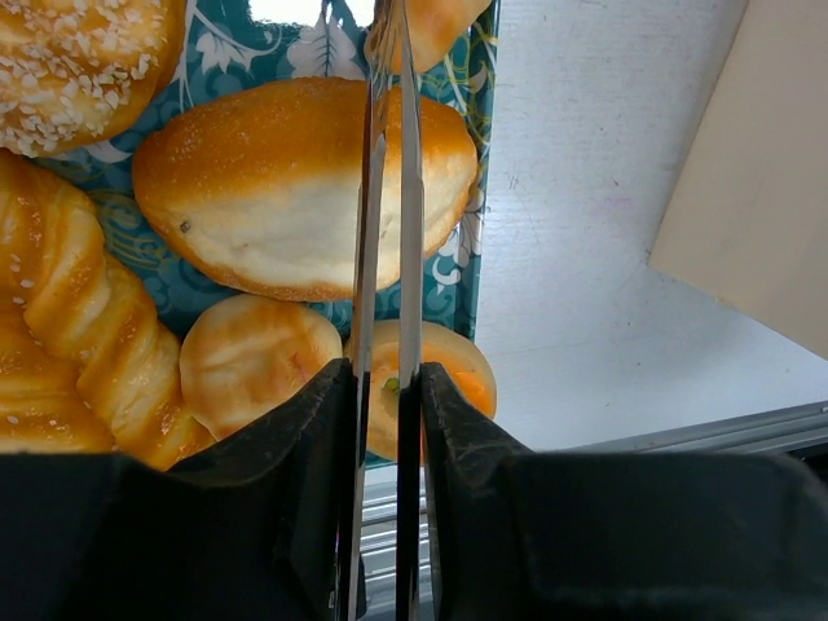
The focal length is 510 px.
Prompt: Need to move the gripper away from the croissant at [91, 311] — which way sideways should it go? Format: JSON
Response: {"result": "right"}

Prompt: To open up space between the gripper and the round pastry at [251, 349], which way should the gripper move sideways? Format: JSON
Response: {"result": "right"}

